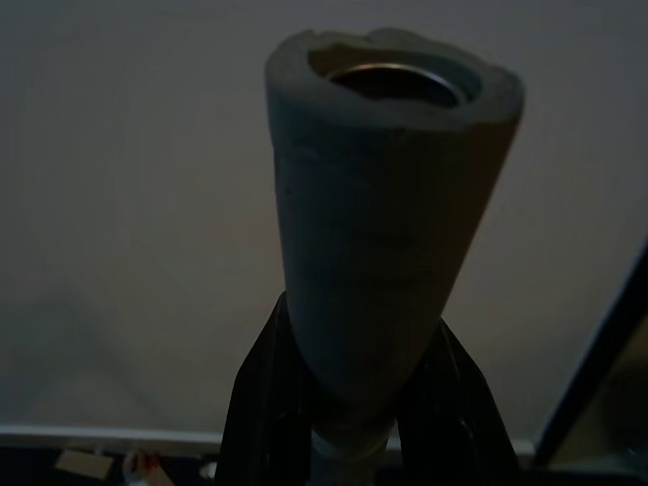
The camera sees the surface at (372, 375) at a depth of 0.068m.
The surface at (287, 259) lies at roughly 0.064m from the camera.
Taking depth into account, the surface at (287, 259) and the surface at (419, 343) are 0.026m apart.
The surface at (419, 343) appears at a camera distance of 0.067m.
A string stretched from the surface at (426, 333) to the surface at (372, 375) would measure 0.011m.
